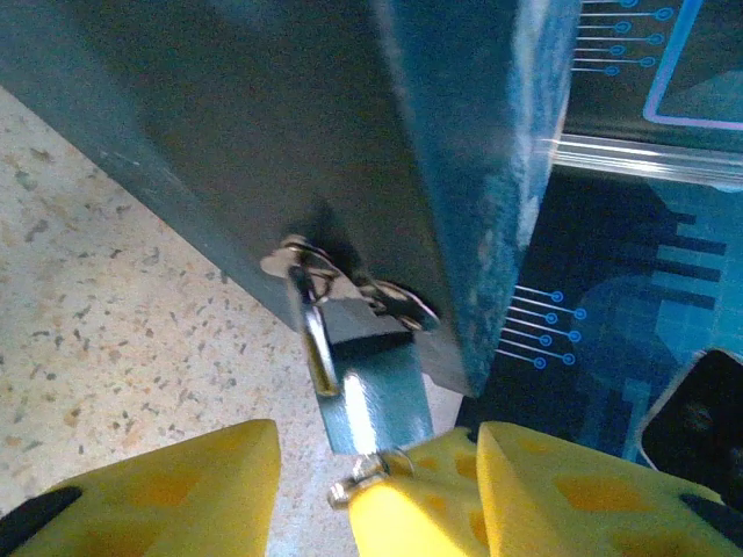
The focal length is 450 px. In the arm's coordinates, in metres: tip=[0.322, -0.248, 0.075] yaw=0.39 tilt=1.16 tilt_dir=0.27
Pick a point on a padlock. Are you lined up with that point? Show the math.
Padlock: at (369, 395)
Spot straight below the gripper: (343, 430)
Offset right in the image ≈ 0.007 m
Offset up in the image ≈ 0.005 m
Image right, in the arm's axes = (cos(yaw), sin(yaw)) = (cos(0.39), sin(0.39)) = (0.925, 0.380)
Image up, in the arm's axes = (-sin(yaw), cos(yaw)) = (-0.380, 0.925)
Move = offset right × image right + offset up × image up = 0.007 × (0.925, 0.380) + 0.005 × (-0.380, 0.925) = (0.005, 0.007) m
Target = tip + move = (0.322, -0.248) + (0.005, 0.007) = (0.327, -0.241) m
Length of the move = √(0.005² + 0.007²) = 0.009 m
Lined up (within 0.02 m)? 0.009 < 0.02, so yes
